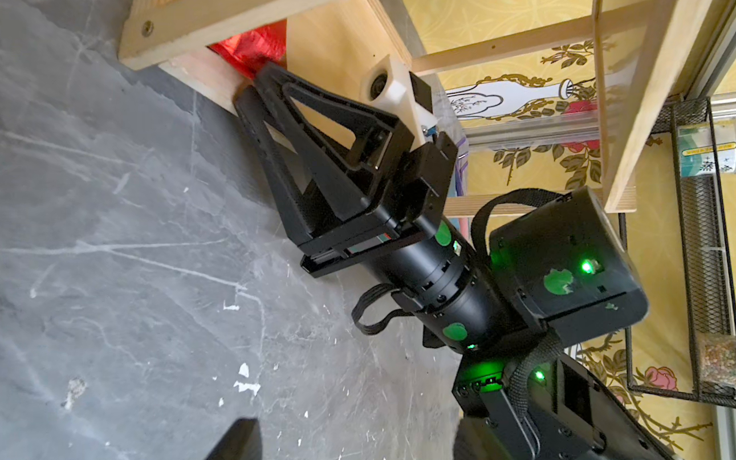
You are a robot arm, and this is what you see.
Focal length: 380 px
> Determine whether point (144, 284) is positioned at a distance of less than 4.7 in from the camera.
No.
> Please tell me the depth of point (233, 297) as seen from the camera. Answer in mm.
Roughly 227 mm.
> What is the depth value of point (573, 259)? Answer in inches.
8.1 in or so.
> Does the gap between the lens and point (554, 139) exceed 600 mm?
Yes.
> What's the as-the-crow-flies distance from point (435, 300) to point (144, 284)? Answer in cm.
Roughly 15.6 cm.
